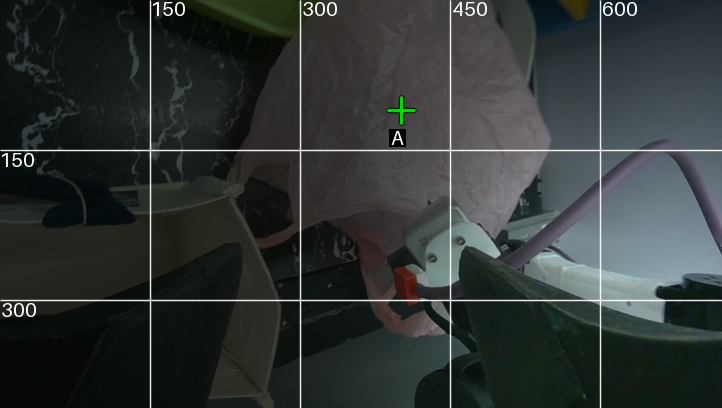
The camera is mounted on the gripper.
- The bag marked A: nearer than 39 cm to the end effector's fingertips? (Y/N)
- Y.
